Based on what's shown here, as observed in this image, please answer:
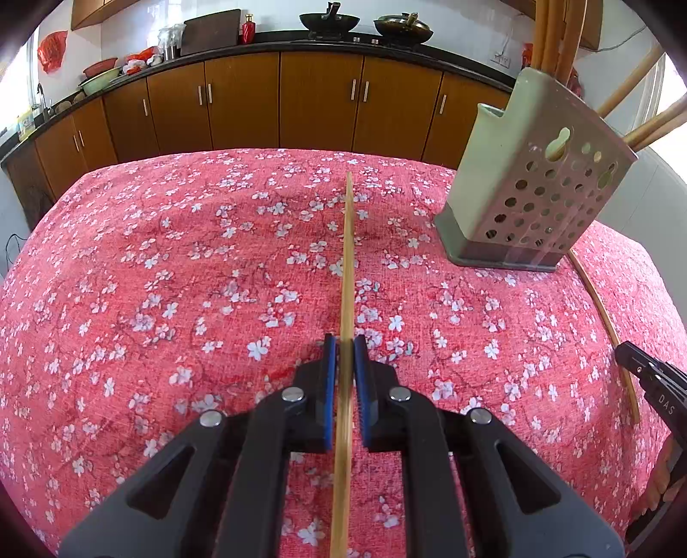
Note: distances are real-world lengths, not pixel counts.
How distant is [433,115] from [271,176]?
121.5 centimetres

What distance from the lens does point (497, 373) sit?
123mm

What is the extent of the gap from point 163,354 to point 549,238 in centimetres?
26.7

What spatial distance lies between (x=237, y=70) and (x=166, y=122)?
504 mm

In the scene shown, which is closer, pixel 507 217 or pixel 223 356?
pixel 223 356

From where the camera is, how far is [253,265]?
0.153 metres

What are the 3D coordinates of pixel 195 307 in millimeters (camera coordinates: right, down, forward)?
(-82, 15, 130)

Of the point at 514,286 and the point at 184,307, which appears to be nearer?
the point at 184,307

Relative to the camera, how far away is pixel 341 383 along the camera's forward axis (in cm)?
10.7

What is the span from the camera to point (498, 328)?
0.466ft

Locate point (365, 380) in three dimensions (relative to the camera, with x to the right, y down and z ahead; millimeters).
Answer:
(8, 33, 83)

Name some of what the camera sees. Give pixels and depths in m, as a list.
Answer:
- red floral cloth (171,278): 0.140 m
- bamboo chopstick (349,257): 0.153 m
- grey perforated utensil holder (532,193): 0.125 m

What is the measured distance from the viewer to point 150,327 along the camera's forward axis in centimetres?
11.8

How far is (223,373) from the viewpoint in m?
0.111

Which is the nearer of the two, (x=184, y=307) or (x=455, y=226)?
(x=184, y=307)

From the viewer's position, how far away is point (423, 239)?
18.8cm

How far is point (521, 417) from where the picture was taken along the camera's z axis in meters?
0.106

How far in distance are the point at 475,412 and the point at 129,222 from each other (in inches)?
10.10
